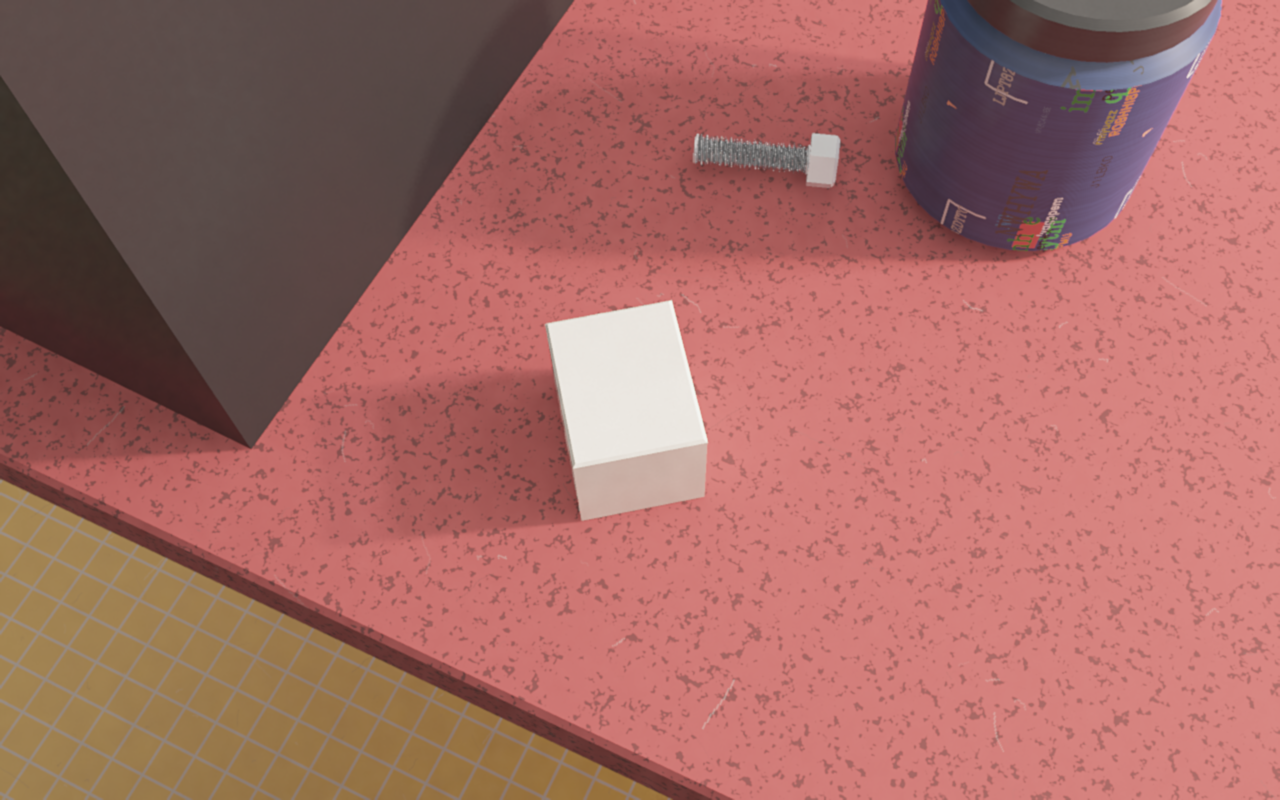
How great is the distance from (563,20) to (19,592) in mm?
913

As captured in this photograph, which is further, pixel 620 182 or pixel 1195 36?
pixel 620 182

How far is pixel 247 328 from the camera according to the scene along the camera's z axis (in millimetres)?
350

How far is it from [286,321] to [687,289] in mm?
123

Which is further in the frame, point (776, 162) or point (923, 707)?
point (776, 162)

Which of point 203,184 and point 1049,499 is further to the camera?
point 1049,499

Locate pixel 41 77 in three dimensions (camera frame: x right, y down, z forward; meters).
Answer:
(-0.116, -0.063, 0.247)

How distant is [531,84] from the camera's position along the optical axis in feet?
1.455

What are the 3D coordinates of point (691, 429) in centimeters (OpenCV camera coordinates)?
(1.4, 0.8, 33.7)

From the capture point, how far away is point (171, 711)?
1.082 meters

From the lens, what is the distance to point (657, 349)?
1.145 ft

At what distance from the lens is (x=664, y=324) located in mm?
353

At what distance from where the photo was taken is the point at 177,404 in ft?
1.235

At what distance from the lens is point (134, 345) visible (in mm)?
346

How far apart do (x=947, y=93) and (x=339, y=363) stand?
198mm

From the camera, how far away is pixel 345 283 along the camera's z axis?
391 millimetres

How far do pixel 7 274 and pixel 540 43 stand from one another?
194mm
